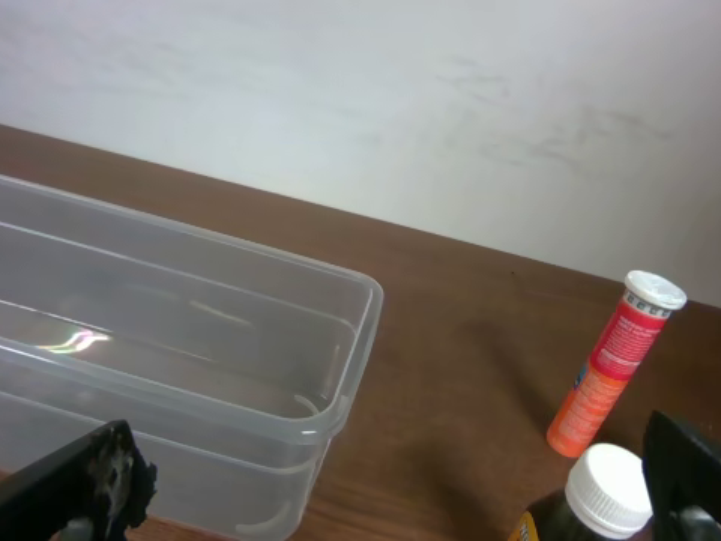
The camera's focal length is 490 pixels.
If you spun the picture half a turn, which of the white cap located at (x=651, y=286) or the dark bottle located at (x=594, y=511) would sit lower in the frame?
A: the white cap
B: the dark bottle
A: the white cap
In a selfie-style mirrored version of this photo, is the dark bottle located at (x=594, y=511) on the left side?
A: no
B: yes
B: yes
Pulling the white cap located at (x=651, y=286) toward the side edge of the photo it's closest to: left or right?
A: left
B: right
B: right
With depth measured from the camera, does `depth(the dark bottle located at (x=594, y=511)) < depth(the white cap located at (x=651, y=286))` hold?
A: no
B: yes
B: yes
